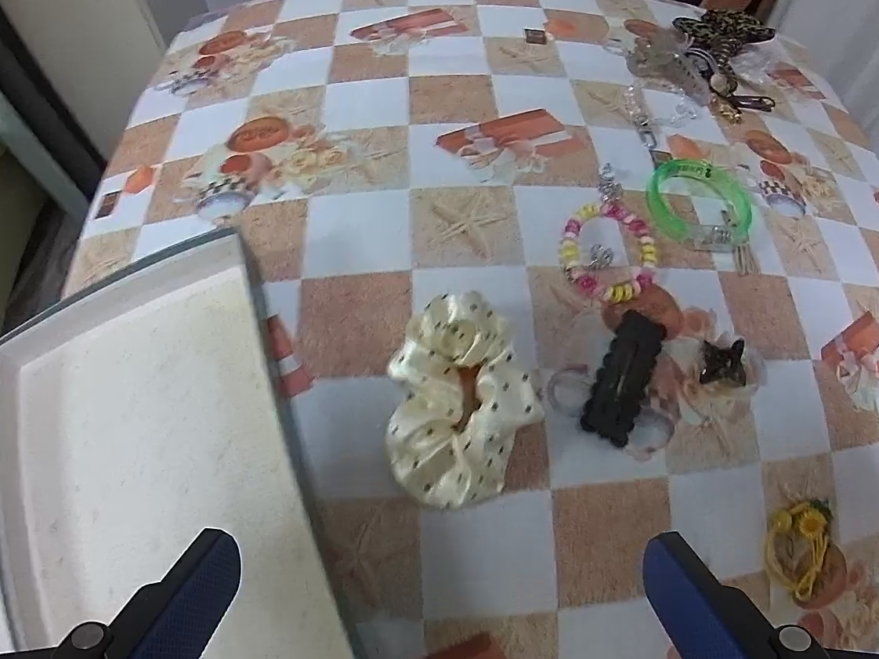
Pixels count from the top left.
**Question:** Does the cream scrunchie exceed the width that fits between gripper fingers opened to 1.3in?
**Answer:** yes

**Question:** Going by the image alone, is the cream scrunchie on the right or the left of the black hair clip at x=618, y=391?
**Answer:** left

